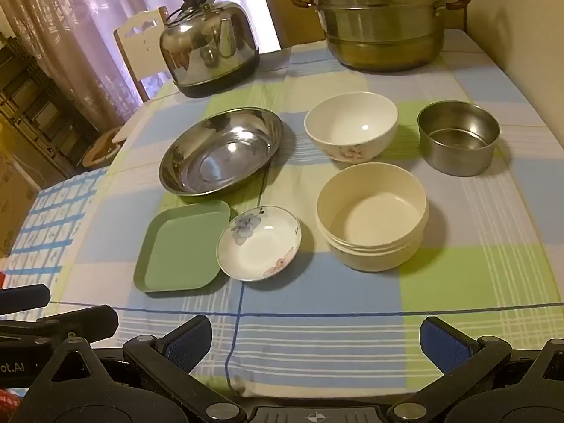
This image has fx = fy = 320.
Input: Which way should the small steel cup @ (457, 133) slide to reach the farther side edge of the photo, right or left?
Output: left
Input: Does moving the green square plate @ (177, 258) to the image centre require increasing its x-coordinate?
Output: yes
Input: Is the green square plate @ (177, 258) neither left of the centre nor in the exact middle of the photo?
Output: no
